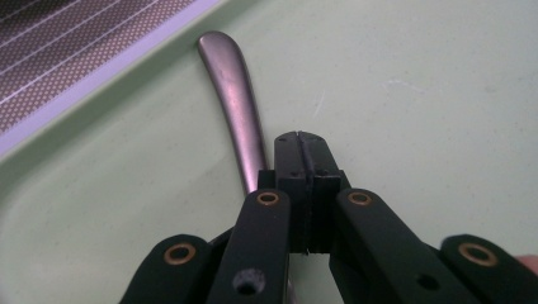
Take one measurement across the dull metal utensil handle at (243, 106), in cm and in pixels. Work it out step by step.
Real span: about 1.3 cm
Endpoints: (225, 113), (255, 103)
Apparent span = sqrt((255 - 225)^2 + (113 - 103)^2) = 32 px
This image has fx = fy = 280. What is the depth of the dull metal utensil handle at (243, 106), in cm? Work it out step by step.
Distance from the camera = focal length * real span / apparent span = 280 * 1.3 / 32 = 11.4 cm
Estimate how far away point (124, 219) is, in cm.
10.3
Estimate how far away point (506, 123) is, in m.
0.128
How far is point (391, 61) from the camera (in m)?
0.134
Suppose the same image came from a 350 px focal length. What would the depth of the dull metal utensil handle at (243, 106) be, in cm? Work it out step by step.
Distance from the camera = focal length * real span / apparent span = 350 * 1.3 / 32 = 14.2 cm
